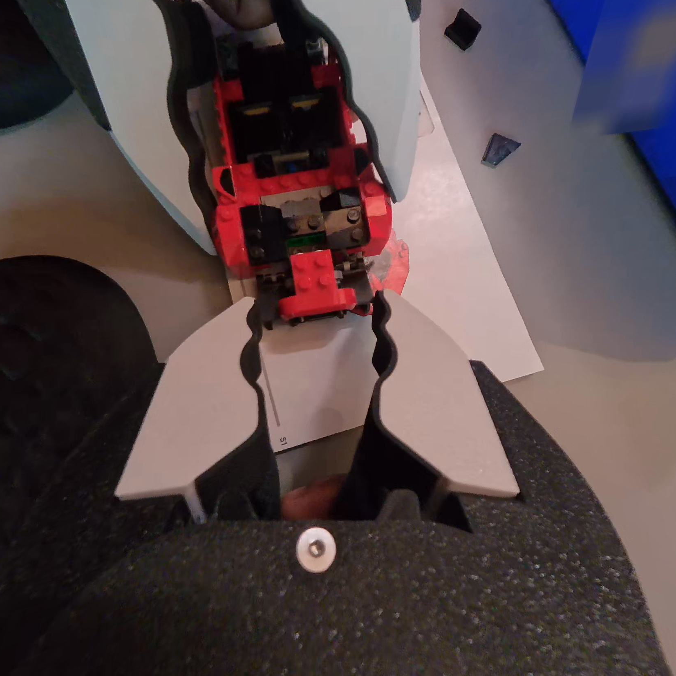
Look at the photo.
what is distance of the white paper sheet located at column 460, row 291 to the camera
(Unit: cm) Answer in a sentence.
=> The range from the camera to the white paper sheet located at column 460, row 291 is 16.2cm.
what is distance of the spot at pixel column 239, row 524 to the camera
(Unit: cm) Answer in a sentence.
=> The range from the camera to the spot at pixel column 239, row 524 is 5.3cm.
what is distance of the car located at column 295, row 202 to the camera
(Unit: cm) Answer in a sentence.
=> The range from the camera to the car located at column 295, row 202 is 13.4cm.
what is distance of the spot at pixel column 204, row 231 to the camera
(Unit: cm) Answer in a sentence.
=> The range from the camera to the spot at pixel column 204, row 231 is 12.8cm.
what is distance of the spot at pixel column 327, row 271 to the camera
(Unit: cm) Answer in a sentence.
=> The range from the camera to the spot at pixel column 327, row 271 is 12.9cm.
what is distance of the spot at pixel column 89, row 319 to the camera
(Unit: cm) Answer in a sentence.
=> The range from the camera to the spot at pixel column 89, row 319 is 12.6cm.
